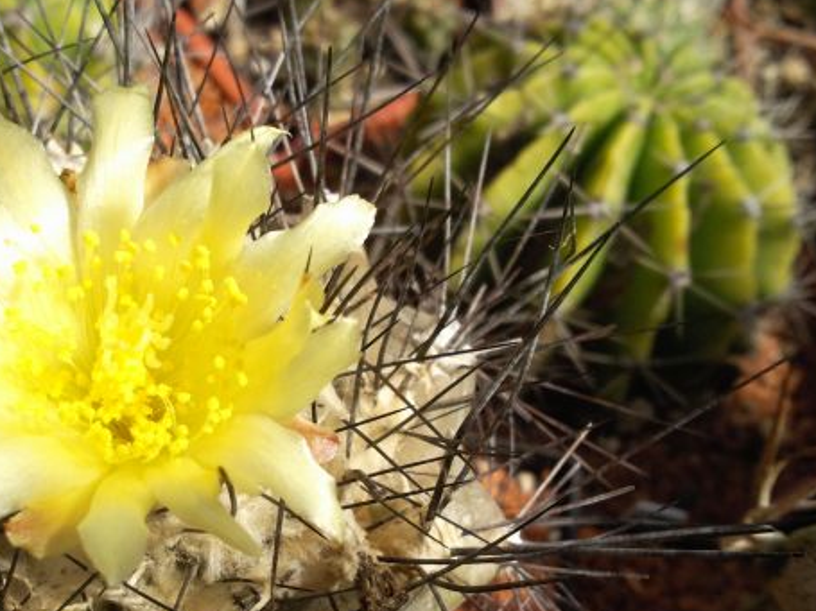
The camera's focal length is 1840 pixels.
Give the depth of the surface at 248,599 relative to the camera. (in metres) about 0.176 m
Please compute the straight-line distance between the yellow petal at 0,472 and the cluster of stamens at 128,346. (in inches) about 0.9 in
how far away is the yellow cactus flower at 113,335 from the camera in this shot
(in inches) about 7.0 in
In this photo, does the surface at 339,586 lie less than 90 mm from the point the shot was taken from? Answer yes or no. no
